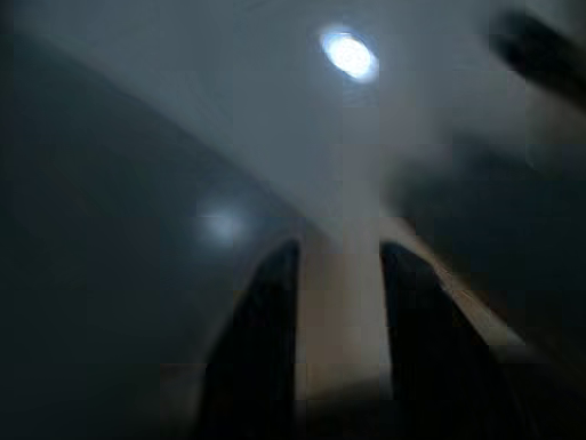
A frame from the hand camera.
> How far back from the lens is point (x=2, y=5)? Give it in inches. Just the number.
35.3
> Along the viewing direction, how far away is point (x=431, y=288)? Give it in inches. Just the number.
3.5
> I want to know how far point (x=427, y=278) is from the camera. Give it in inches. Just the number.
3.6
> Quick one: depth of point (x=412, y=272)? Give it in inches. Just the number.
3.7
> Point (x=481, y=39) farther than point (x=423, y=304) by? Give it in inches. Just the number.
20.4
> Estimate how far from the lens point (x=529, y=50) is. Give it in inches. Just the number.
23.6
